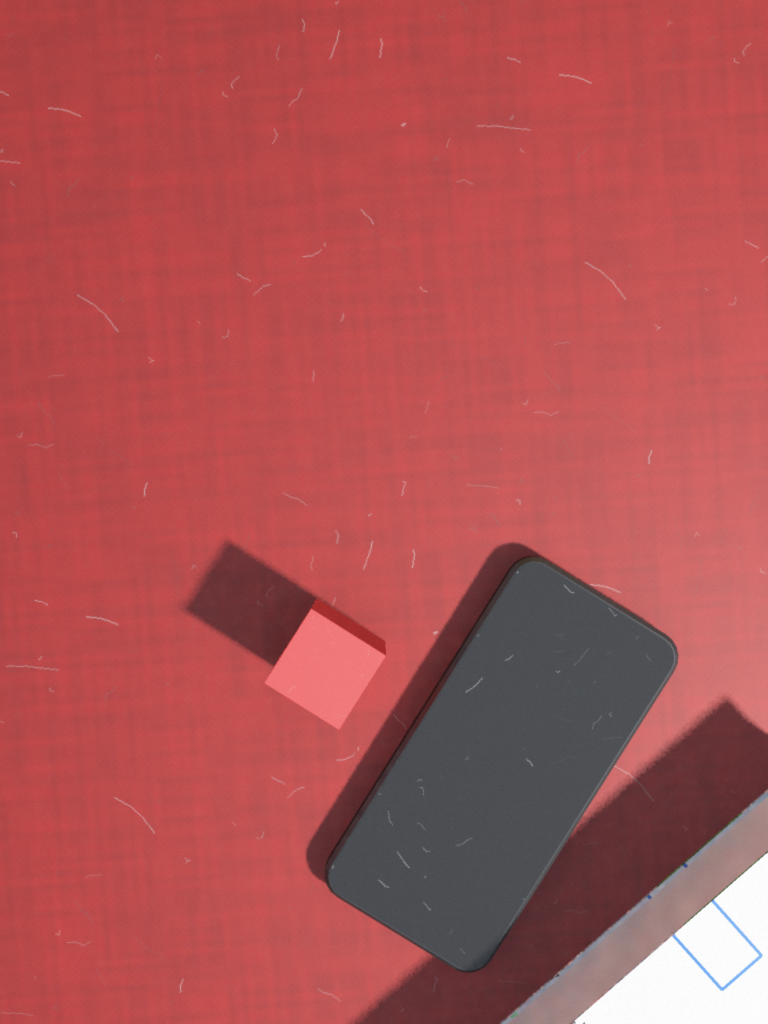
Work out how far the phone at (500, 764) is from the camera's viewpoint. Measure in cm.
=> That's 35.1 centimeters.
Let me know the depth of the surface at (663, 337). Measure in cm.
=> About 35.4 centimeters from the camera.
If you stretched a string from the phone at (500, 764) straight to the cube at (327, 664), how long would it be (cm)?
=> 7.5 centimeters or so.
